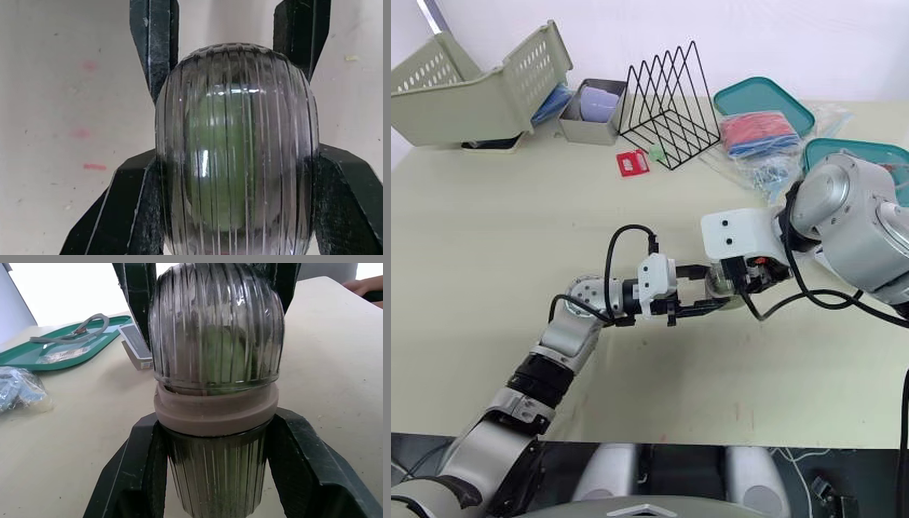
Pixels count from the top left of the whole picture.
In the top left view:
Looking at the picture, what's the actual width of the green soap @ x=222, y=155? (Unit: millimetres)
16 millimetres
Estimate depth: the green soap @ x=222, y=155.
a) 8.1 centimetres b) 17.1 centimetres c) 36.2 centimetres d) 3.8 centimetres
a)
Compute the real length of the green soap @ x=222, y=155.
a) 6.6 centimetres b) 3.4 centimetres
b)
